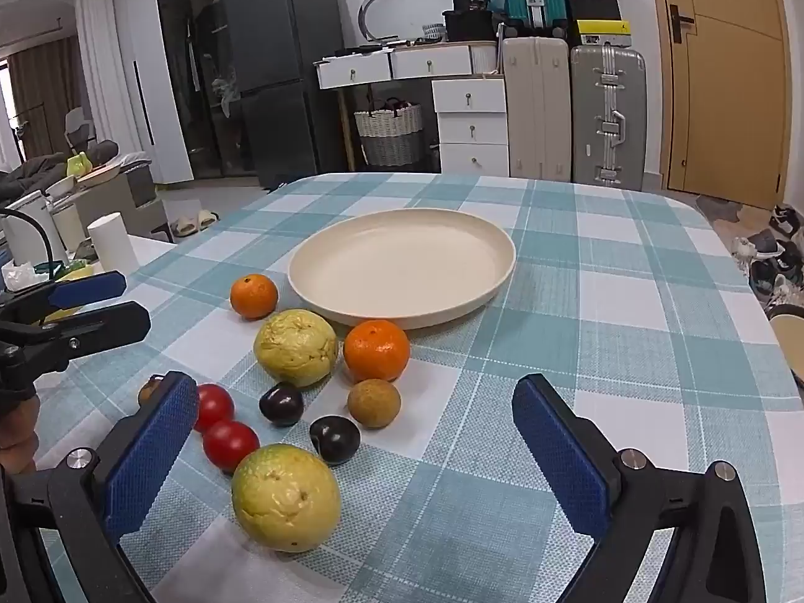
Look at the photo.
1. Pretend the robot grabs the plate seen at (415, 267) and brings it to the red tomato seen at (229, 440). Does the gripper carry it left or right in the frame?
(A) left
(B) right
A
2. Hey, the place where the brown fruit seen at (374, 401) is: how would the plate seen at (415, 267) have to move to get there, in the camera's left/right, up/down and forward/back?
(A) right: 48 mm; down: 78 mm; back: 161 mm
(B) left: 48 mm; down: 78 mm; back: 161 mm
(C) left: 48 mm; up: 78 mm; back: 161 mm
(D) right: 48 mm; up: 78 mm; back: 161 mm
B
3. The brown fruit seen at (374, 401) wider than 10 mm?
(A) No
(B) Yes
B
4. What depth direction, closer to the camera or farther from it, takes the red tomato seen at (229, 440) to the plate seen at (415, 267)?
(A) closer
(B) farther
B
5. If someone slid the plate seen at (415, 267) over to the red tomato seen at (229, 440), would it travel up or down in the frame?
(A) down
(B) up
A
